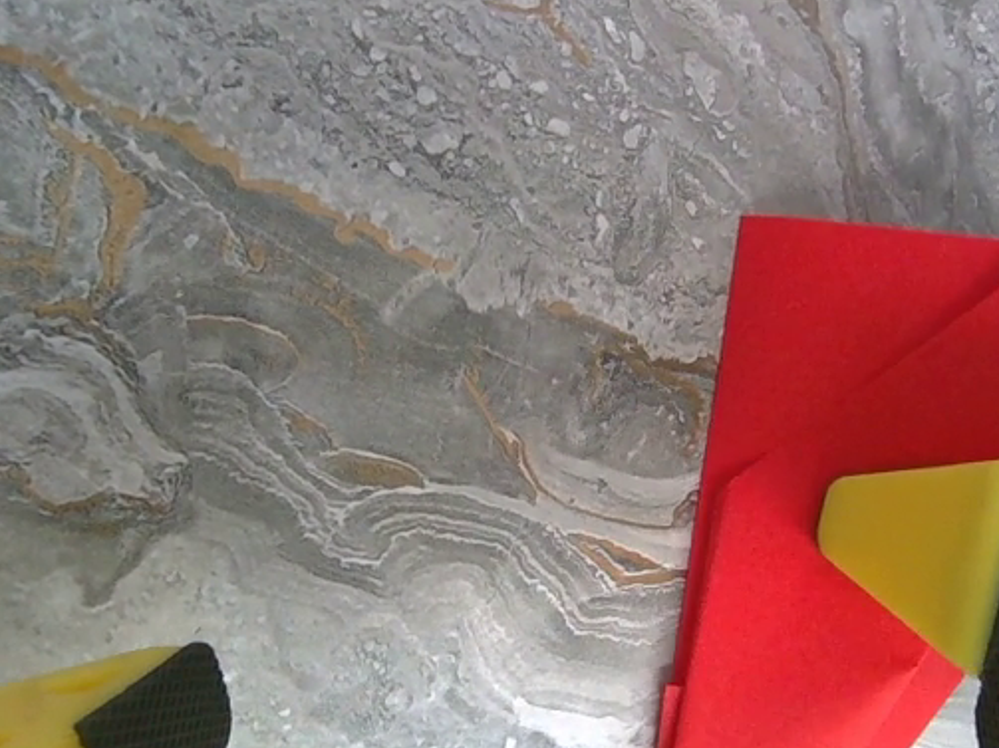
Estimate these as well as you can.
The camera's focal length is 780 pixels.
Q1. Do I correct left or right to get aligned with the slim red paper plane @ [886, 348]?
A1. Right.

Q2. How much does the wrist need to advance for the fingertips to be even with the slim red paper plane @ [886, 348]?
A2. 9.4 cm.

